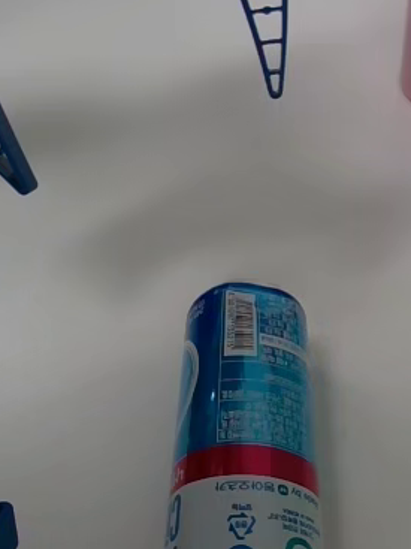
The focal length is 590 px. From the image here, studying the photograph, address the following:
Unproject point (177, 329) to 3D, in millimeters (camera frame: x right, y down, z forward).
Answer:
(-14, 28, 294)

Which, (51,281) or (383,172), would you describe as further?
(383,172)

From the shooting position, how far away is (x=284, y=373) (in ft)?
0.698

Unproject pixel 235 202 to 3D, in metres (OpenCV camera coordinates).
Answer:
(0.018, -0.042, 0.363)

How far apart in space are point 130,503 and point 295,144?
26.3cm

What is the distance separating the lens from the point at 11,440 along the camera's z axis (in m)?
0.259

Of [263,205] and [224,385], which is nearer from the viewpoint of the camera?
[224,385]

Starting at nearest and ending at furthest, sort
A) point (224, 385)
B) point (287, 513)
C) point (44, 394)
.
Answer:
point (287, 513)
point (224, 385)
point (44, 394)

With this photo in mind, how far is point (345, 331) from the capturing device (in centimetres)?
28.0

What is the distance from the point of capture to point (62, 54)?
1.786ft

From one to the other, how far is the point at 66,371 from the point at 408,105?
29.9cm

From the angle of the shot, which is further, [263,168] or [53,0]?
[53,0]

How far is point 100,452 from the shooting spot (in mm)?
248

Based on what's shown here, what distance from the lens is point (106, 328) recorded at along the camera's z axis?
0.987ft

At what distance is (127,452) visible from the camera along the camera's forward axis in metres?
0.247

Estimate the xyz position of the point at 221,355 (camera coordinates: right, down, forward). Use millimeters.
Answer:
(6, 30, 215)

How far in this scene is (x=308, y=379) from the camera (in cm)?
22.4

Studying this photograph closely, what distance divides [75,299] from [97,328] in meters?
0.026

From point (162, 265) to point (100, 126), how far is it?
0.164m

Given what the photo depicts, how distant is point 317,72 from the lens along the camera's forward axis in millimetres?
469

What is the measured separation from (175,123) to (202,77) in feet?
0.225

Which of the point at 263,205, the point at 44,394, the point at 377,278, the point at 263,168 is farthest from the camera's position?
the point at 263,168

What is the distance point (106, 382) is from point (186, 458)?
91 millimetres
